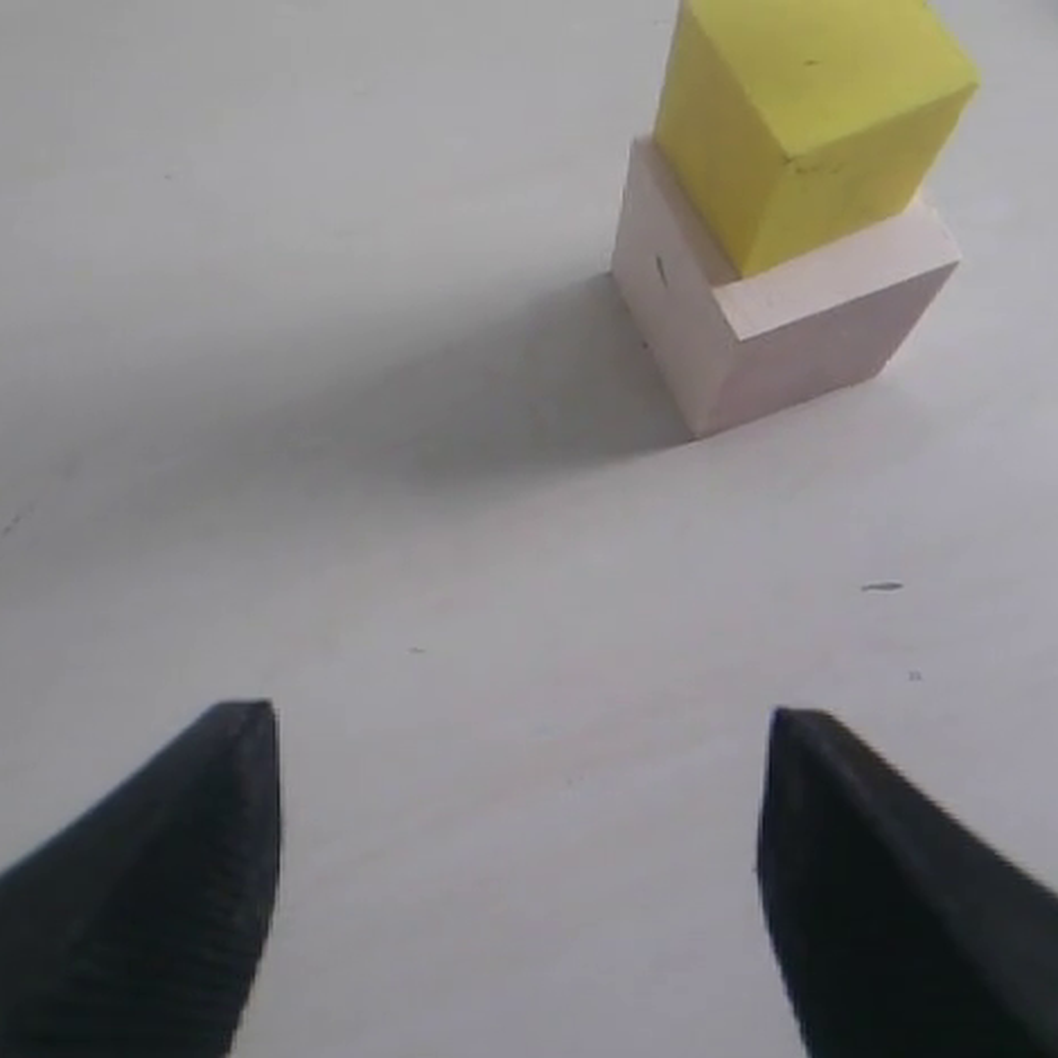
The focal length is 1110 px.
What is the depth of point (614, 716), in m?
0.37
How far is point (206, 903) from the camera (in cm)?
9.5
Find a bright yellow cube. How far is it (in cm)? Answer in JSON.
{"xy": [808, 113], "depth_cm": 29.3}
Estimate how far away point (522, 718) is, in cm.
37.0
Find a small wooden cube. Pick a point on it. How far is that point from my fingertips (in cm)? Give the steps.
Where the fingertips would meet: at (535, 787), depth ≈ 12.0 cm
Small wooden cube: at (743, 348), depth ≈ 34.6 cm
Ahead = object depth − fingertip depth = 34.6 − 12.0 = 22.6 cm
Right of the fingertips ≈ 6.8 cm
Down from the fingertips ≈ -7.6 cm
Straight-line distance = √(ahead² + right² + down²) = √(22.6² + 6.8² + (-7.6)²) = 24.8 cm
